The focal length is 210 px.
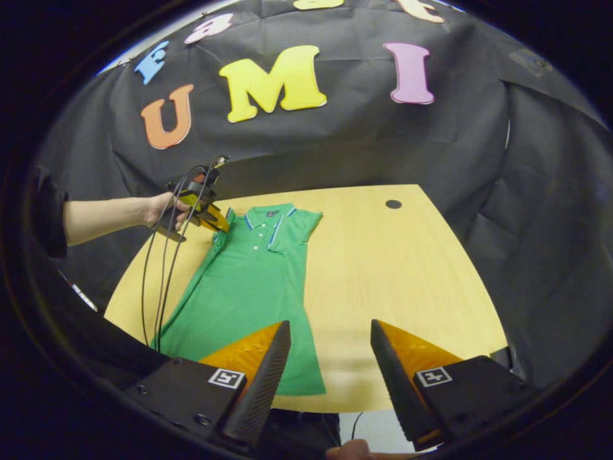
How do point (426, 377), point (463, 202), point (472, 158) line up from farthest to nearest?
point (463, 202)
point (472, 158)
point (426, 377)

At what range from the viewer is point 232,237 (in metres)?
0.606

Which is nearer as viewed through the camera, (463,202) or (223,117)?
(223,117)

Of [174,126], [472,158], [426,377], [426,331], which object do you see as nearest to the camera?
[426,377]

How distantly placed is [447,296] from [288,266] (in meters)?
0.357

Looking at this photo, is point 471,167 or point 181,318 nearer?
point 181,318

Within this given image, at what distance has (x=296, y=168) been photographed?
0.722 metres

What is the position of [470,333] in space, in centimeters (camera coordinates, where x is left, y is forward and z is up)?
(-29.4, 23.8, -21.3)

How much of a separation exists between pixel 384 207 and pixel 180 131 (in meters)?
0.845

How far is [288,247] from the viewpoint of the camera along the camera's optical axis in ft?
1.697

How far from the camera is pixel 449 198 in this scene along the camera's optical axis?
69.9 centimetres

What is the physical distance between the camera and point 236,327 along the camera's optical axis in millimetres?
349

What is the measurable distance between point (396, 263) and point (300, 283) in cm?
21.8

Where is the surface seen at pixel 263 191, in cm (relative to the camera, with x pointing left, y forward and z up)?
(17.4, 80.6, 17.6)

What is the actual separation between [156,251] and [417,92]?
1.092 meters

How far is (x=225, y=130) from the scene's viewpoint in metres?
0.629

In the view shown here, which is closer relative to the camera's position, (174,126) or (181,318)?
(181,318)

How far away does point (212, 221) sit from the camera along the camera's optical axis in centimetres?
48.9

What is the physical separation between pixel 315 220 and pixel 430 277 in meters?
0.358

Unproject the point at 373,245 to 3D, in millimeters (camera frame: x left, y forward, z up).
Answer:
(-163, 485, -43)

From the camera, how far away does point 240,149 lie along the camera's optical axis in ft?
2.229

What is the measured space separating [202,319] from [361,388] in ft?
1.141

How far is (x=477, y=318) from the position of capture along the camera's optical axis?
0.837ft
